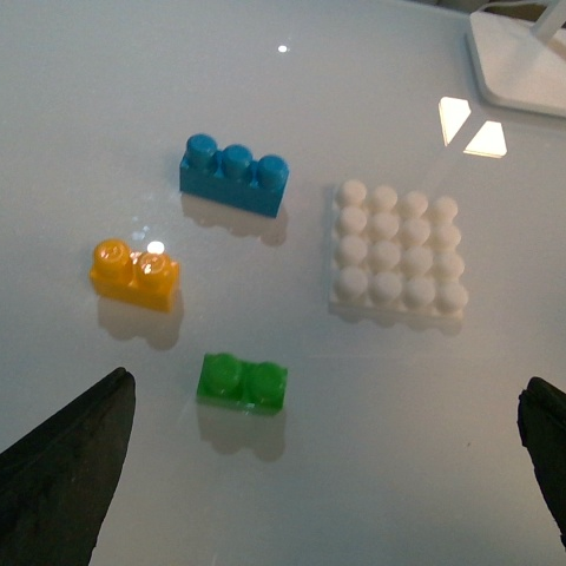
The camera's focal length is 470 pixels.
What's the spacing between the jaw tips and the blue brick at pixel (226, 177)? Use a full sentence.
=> Distance from the claw tips to the blue brick at pixel (226, 177) is estimated at 13.0 in.
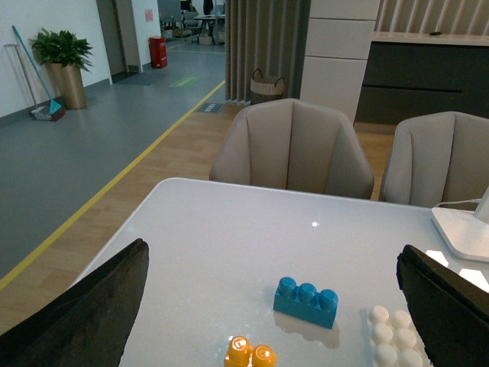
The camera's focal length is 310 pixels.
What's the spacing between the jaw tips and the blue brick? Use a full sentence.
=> Distance from the claw tips to the blue brick is estimated at 15.3 in.
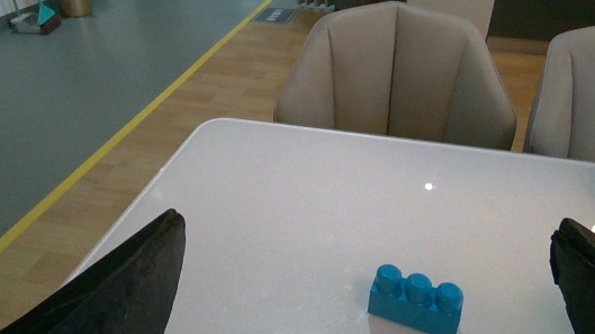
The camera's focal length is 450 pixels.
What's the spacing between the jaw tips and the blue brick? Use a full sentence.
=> Distance from the claw tips to the blue brick is estimated at 15.4 in.
